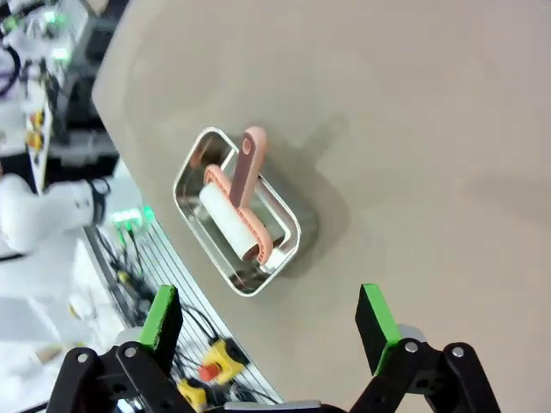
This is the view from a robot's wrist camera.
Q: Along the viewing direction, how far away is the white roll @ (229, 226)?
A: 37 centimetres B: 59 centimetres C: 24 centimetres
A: A: 37 centimetres
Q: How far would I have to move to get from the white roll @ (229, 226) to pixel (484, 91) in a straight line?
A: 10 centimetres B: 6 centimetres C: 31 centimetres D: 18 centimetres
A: C: 31 centimetres
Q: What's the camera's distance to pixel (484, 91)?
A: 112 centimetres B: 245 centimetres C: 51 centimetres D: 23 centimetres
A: D: 23 centimetres
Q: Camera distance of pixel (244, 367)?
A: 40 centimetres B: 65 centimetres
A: B: 65 centimetres
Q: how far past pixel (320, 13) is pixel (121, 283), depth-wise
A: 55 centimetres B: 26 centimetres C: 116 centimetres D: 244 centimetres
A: A: 55 centimetres
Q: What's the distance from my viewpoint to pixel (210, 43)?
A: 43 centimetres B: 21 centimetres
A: A: 43 centimetres
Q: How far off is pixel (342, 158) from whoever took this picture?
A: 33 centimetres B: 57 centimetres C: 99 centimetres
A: A: 33 centimetres
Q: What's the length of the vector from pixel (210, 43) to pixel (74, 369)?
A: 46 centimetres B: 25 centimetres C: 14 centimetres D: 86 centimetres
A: A: 46 centimetres
